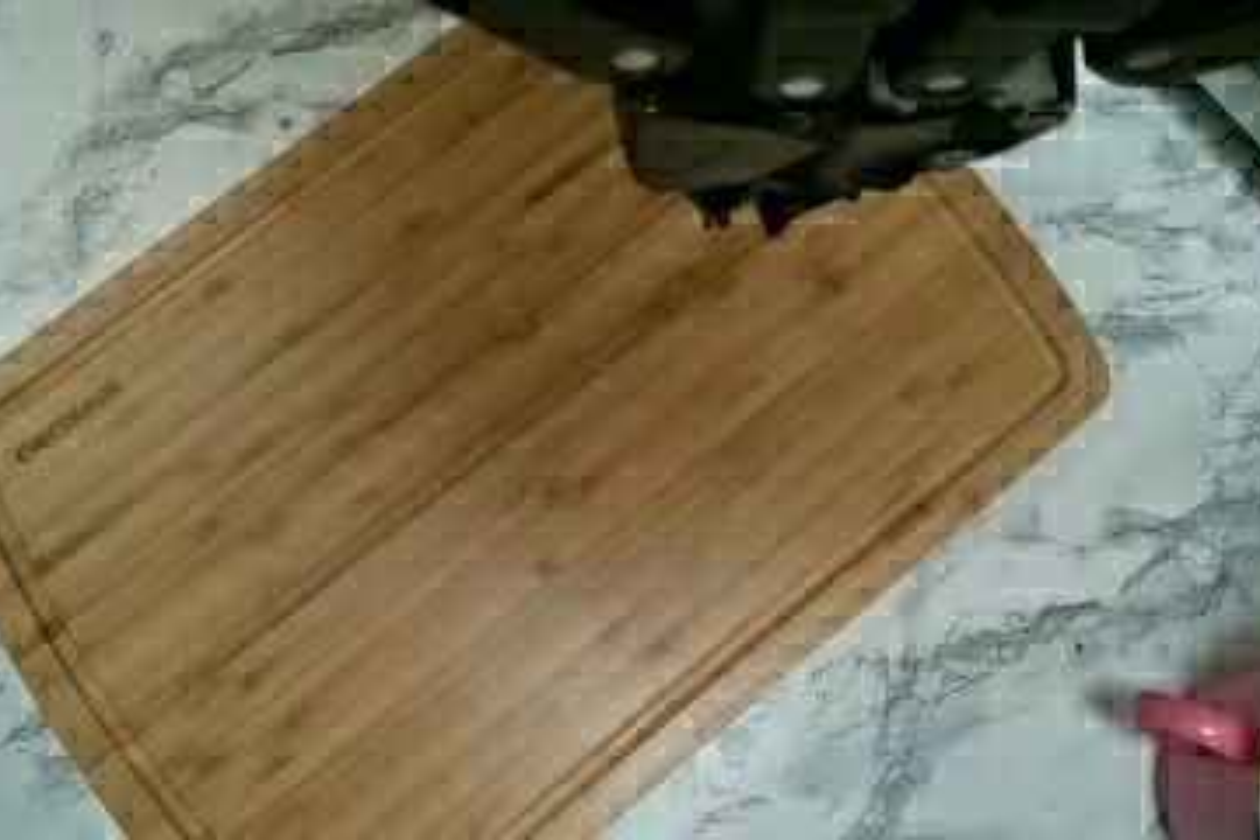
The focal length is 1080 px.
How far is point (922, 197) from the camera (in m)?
0.445
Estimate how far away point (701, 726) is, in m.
0.408
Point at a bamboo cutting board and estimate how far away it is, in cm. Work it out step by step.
Pixel: (498, 456)
Edge pixels: (294, 148), (719, 730)
Apparent size = sqrt((719 - 294)^2 + (730 - 148)^2) = 721 px
Real size ≈ 29.4 cm
Distance = focal length * real size / apparent size = 1080 * 29.4 / 721 = 44.0 cm
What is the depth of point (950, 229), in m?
0.443
